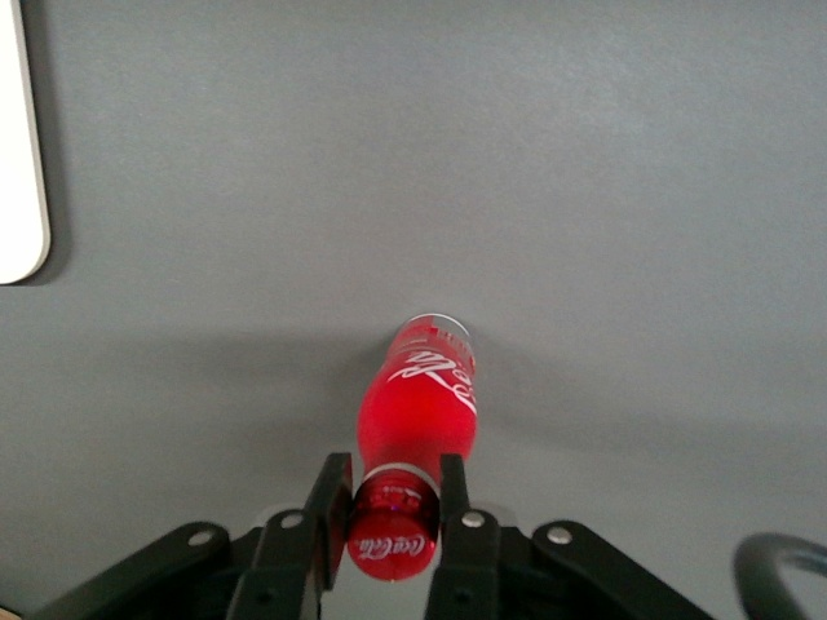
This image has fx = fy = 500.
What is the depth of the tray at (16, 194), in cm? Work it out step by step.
Physical size ≈ 15.0 cm
Edge pixels: (25, 35), (25, 278)
Apparent size = 278 − 35 = 243 px
Distance = focal length × physical size ÷ apparent size = 500 × 15.0 ÷ 243 = 30.9 cm
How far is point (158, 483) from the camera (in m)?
0.35
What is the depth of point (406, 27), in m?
0.29
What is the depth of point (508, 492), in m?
0.34
